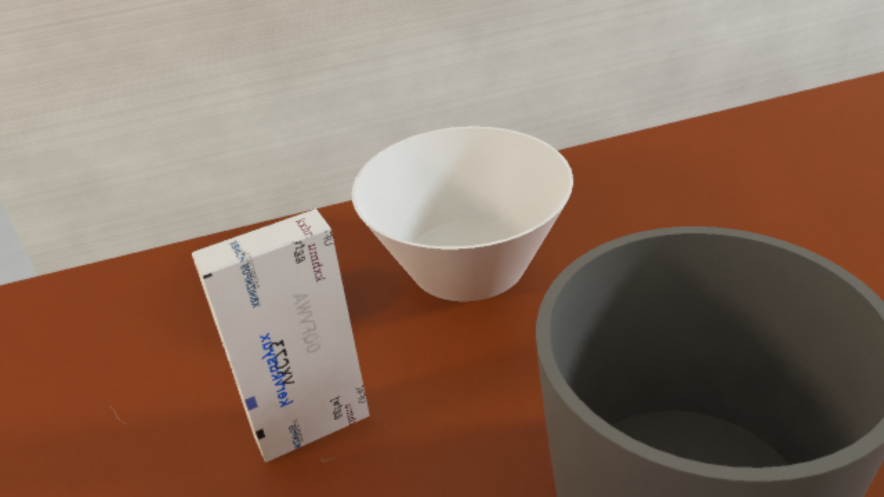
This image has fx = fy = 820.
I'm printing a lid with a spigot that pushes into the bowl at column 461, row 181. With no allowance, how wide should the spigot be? 106mm
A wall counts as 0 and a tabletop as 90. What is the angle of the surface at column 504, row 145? 24 degrees
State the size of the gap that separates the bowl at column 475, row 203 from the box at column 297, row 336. 49mm
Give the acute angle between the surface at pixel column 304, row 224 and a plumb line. 90 degrees
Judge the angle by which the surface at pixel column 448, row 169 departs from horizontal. 65 degrees
